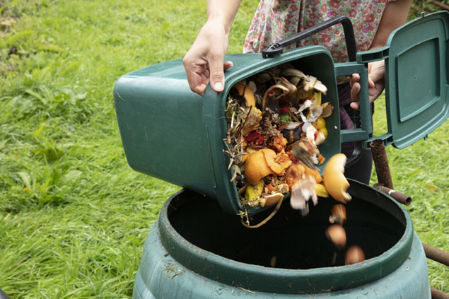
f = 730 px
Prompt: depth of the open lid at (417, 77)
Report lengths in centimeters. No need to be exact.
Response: 115 cm from the camera.

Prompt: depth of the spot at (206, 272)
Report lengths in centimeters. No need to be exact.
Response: 87 cm from the camera.

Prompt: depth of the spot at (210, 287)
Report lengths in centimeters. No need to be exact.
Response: 86 cm from the camera.

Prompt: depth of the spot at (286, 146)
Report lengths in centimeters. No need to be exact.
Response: 103 cm from the camera.

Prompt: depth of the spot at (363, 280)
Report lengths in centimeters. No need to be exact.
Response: 86 cm from the camera.

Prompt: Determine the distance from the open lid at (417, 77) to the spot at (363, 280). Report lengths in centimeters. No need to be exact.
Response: Close to 43 cm.

